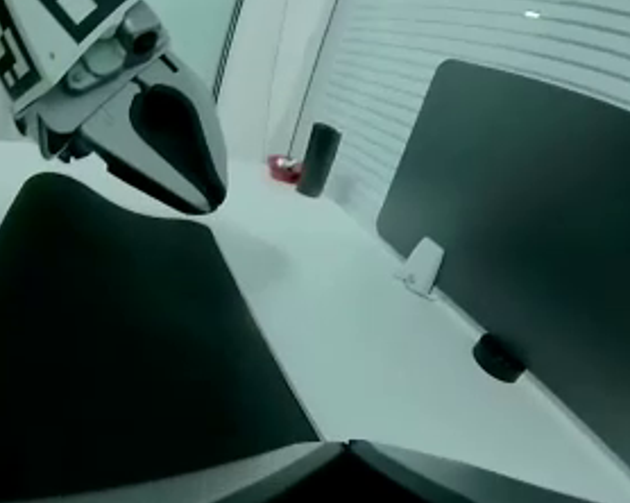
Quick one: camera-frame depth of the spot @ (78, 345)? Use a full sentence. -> Looking through the camera, the spot @ (78, 345) is about 18.4 centimeters away.
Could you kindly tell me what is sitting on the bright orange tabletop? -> The tabletop is actually pale, close to white, rather than bright orange, and it has a few small objects on it, including a white one and a black one.
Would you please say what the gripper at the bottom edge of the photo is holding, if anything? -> It doesn't appear to be holding anything; its jaws look closed and empty.
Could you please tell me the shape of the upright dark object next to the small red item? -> Roughly cylindrical
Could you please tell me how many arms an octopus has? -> Eight arms
